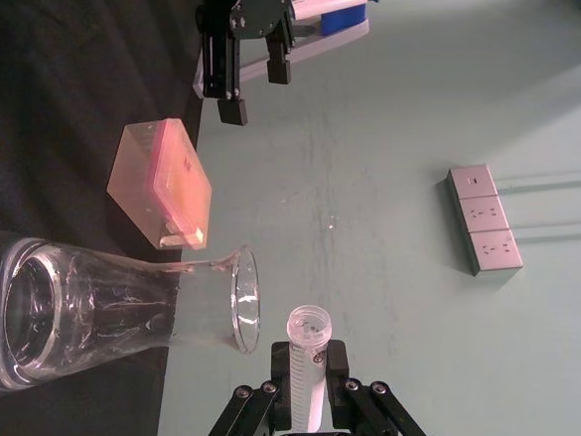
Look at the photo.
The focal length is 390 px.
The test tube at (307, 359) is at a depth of 6 inches.
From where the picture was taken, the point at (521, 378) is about 27 inches away.
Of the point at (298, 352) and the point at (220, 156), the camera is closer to the point at (298, 352).
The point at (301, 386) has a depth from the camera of 6 inches.
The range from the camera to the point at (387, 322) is 30 inches.
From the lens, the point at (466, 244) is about 32 inches away.
